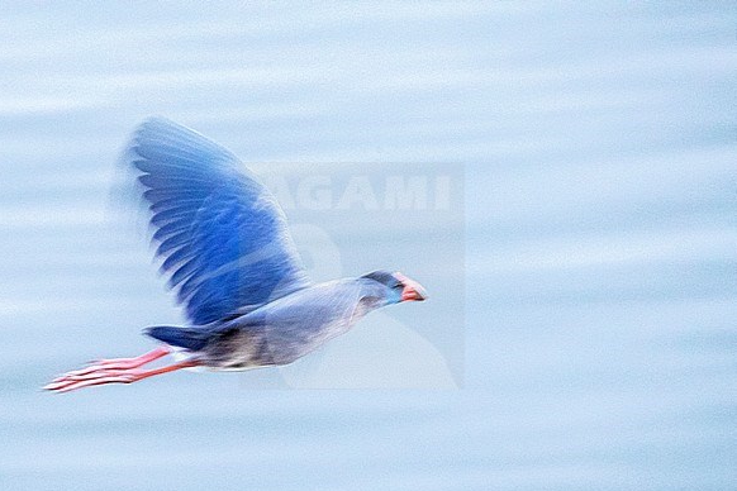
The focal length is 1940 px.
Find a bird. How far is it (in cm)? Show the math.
Location: (229, 266)
Endpoints: (127, 156), (313, 349)
Span in pixels = √((313 − 127)² + (349 − 156)²) = 268 px
Actual span ≈ 30.0 cm
Depth = focal length × actual span / span in pixels = 1940 × 30.0 / 268 = 217.2 cm
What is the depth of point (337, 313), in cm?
208.8
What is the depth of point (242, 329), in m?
2.126
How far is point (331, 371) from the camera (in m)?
2.335
